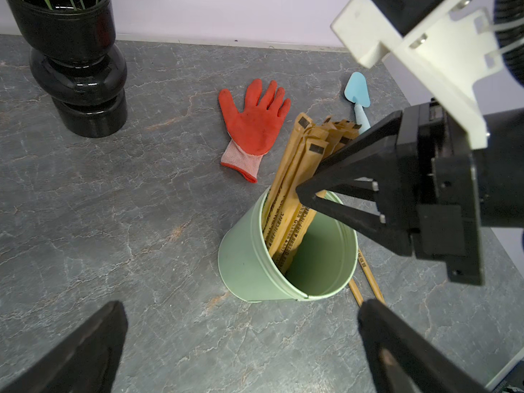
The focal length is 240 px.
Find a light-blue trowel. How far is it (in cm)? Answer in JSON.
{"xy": [355, 89], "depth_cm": 59.9}
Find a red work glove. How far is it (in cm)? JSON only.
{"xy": [255, 125], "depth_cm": 45.1}
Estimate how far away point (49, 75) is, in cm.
27.8
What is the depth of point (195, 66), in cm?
48.5
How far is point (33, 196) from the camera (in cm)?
30.6
